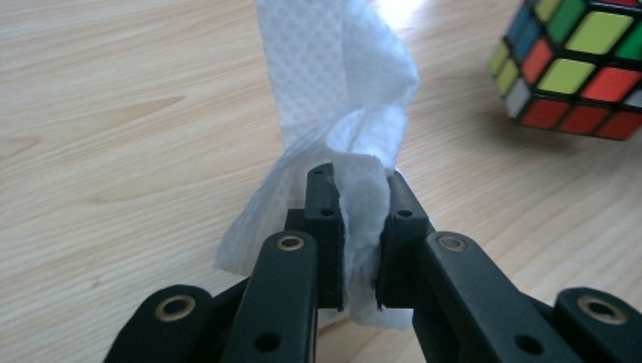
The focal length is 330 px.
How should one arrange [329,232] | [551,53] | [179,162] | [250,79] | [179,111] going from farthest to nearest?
1. [250,79]
2. [179,111]
3. [179,162]
4. [551,53]
5. [329,232]

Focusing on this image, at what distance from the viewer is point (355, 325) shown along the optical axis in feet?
0.41

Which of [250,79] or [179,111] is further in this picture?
[250,79]

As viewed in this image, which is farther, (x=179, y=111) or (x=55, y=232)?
(x=179, y=111)

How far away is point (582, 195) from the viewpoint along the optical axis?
0.550 ft

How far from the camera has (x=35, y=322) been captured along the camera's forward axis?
11.7 centimetres

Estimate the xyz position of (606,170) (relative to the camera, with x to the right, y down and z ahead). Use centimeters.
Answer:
(15.7, -0.7, 18.0)

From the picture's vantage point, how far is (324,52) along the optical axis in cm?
9.9

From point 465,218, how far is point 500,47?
9.9 cm

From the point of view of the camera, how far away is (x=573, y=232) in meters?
0.15

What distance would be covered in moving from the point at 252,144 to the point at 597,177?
0.19 m

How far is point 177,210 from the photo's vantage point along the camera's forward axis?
0.15 metres

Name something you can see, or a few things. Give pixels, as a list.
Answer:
- white wipe (341, 91)

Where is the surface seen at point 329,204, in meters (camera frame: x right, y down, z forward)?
(0.002, 0.006, 0.080)

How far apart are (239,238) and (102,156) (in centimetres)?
9.6

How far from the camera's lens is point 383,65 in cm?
9.8

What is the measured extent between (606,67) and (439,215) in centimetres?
8.8

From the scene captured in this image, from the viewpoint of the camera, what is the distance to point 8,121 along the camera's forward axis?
0.17m
